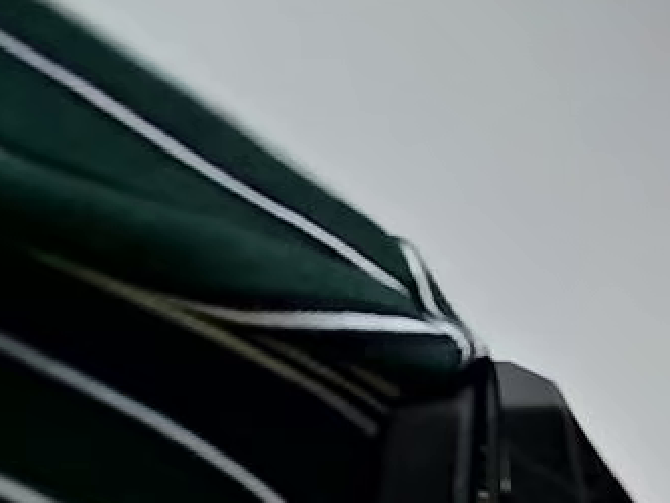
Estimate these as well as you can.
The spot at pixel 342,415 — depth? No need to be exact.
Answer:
8 cm.
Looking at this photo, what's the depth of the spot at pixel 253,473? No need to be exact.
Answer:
9 cm.
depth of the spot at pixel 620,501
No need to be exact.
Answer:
6 cm.
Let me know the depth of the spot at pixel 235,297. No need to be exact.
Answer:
9 cm.
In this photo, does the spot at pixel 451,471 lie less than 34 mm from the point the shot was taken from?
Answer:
No.
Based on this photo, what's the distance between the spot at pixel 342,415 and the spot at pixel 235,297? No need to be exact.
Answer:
2 cm.
